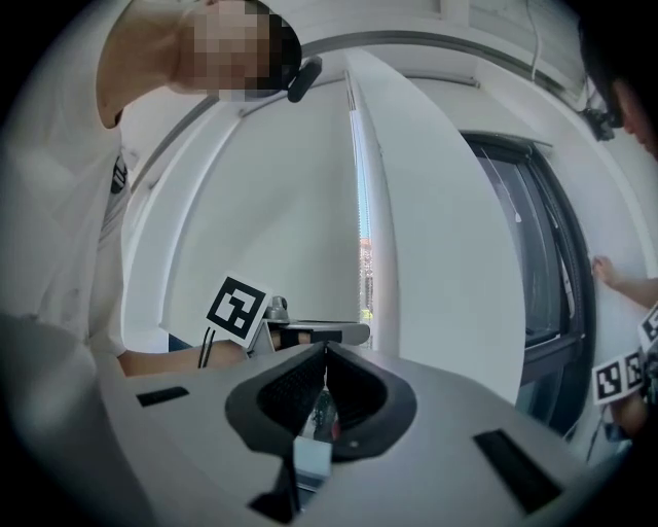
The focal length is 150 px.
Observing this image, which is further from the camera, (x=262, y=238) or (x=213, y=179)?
(x=213, y=179)

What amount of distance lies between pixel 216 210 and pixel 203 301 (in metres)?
0.32

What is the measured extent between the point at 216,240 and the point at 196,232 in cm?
16.0

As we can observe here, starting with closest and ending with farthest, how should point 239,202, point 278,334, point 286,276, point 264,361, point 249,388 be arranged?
point 249,388 < point 264,361 < point 278,334 < point 286,276 < point 239,202

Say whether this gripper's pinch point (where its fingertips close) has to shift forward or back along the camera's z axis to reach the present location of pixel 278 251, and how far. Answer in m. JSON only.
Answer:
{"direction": "forward", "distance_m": 0.235}

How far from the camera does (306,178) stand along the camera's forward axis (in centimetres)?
38.4

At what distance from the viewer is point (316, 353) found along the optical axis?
3.56 inches

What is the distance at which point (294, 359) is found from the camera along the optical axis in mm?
79

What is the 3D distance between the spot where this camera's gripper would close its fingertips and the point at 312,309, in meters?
0.18

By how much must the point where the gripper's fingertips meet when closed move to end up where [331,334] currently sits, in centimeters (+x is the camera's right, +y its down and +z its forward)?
(1.0, 2.6, 6.3)

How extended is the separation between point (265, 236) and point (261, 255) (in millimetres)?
51

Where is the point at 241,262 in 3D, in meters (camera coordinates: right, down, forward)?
(-0.223, -0.006, 0.364)

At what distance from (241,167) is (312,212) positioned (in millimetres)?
445

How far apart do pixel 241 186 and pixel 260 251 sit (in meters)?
0.30

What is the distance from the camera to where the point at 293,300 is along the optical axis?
0.985 ft

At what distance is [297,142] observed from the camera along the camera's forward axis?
45.4 centimetres

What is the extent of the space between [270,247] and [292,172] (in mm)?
239

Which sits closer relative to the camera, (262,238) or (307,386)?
(307,386)

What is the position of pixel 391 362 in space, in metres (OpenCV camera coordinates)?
(0.034, 0.053, 0.073)

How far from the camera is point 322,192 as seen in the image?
1.164ft

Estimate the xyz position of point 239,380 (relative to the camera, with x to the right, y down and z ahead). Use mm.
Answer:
(-39, 50, 53)

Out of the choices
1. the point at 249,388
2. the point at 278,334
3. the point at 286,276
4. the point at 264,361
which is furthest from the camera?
the point at 286,276

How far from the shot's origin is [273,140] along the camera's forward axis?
1.663 ft

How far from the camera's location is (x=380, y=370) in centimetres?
6.6

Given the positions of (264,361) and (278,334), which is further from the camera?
(278,334)

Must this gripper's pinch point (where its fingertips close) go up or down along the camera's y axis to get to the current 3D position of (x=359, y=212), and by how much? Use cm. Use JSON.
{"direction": "up", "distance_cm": 16.5}

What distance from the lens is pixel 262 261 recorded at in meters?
0.35
